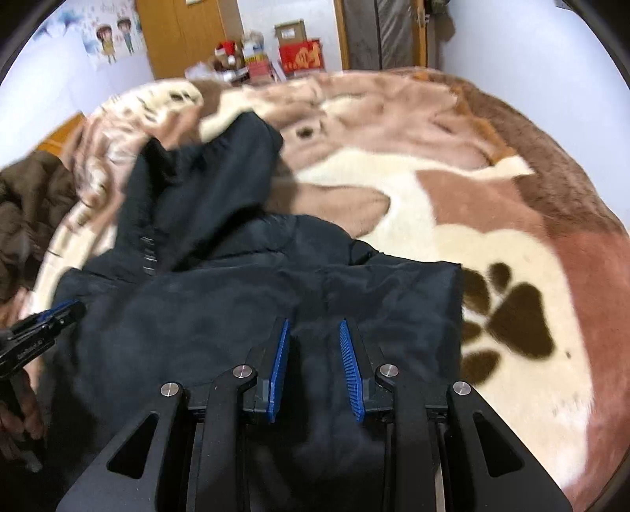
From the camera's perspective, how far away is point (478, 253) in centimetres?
19.7

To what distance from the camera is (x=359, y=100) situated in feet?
1.438

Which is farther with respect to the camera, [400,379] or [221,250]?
[221,250]

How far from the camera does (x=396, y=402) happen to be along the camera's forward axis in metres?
0.059

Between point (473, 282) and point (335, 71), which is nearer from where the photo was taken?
point (473, 282)

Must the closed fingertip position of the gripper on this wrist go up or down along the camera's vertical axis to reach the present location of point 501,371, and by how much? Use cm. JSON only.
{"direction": "down", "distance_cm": 4.8}

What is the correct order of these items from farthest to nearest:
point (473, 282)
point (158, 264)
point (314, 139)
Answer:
point (314, 139) → point (158, 264) → point (473, 282)

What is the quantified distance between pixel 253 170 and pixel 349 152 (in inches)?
7.30

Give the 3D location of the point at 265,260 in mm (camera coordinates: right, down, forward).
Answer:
(-38, -3, 189)

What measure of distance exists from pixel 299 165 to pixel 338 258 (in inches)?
8.40

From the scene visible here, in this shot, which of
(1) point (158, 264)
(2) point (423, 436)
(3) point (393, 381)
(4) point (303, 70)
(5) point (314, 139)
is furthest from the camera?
(4) point (303, 70)

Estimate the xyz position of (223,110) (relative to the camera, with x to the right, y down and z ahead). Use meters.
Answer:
(-0.213, -0.364, 0.463)

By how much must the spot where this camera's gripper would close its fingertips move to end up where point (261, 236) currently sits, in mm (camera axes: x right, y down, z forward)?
(-46, -61, 76)

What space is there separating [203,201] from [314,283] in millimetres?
156

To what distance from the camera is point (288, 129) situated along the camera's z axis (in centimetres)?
42.7

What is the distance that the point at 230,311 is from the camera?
0.437 feet

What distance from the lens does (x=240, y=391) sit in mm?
65

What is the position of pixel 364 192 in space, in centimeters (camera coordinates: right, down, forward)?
(6.1, -8.5, 27.4)

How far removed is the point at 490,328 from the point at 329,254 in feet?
0.495

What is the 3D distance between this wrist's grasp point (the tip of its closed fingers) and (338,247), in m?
0.081

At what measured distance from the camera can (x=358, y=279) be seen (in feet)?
0.473

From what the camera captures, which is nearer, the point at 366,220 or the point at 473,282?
the point at 473,282

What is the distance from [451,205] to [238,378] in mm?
264

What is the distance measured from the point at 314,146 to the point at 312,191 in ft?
0.420

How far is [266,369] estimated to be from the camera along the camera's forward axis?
7.6 centimetres

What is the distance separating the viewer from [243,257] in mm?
197

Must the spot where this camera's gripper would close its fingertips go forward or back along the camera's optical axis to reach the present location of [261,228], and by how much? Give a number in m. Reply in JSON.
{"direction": "forward", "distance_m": 0.081}
